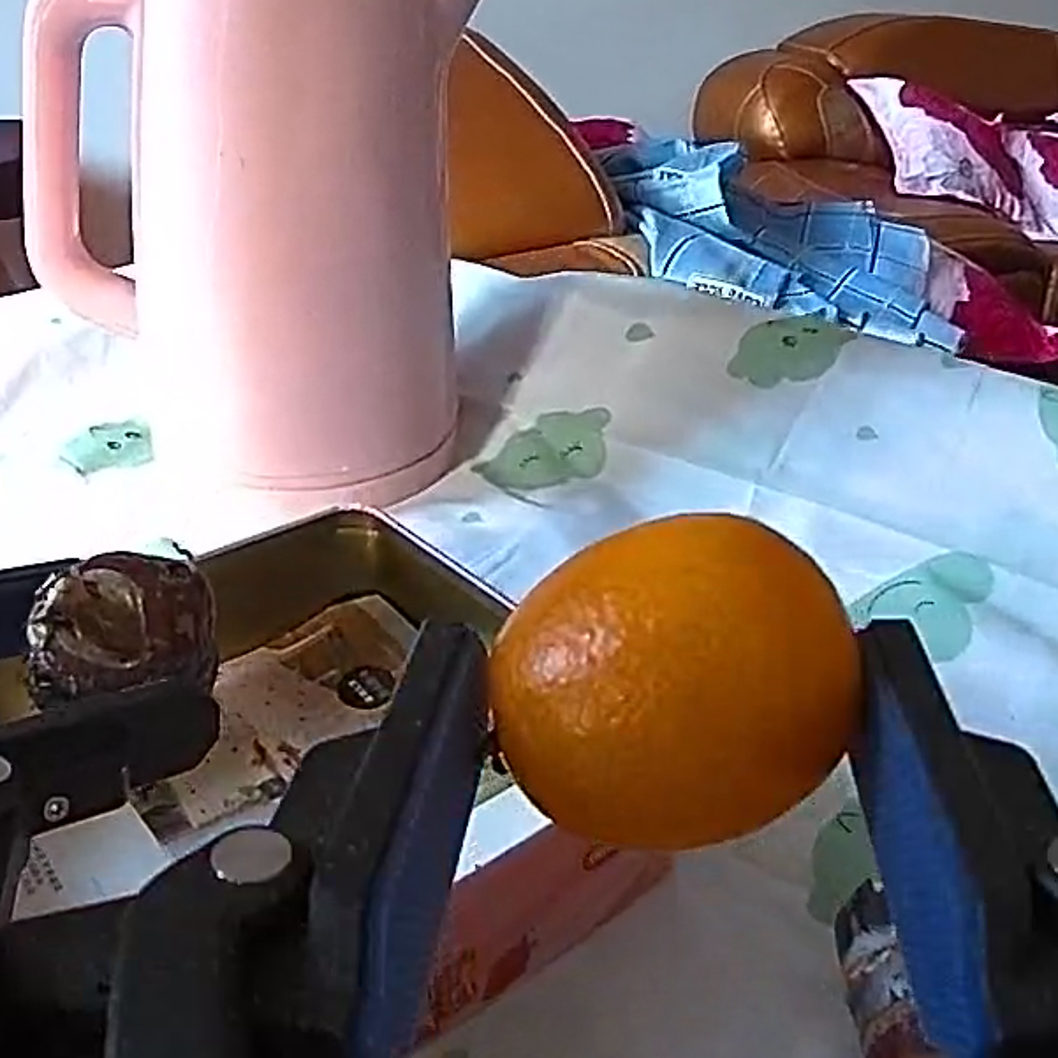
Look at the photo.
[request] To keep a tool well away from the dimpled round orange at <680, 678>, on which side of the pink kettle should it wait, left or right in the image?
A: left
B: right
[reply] A
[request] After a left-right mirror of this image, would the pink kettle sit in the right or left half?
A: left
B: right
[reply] B
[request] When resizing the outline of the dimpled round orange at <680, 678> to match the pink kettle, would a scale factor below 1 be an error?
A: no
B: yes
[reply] B
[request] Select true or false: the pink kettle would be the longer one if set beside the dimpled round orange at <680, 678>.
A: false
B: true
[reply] B
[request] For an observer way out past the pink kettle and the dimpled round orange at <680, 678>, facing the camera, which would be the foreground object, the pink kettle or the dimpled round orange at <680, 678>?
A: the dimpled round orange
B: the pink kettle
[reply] B
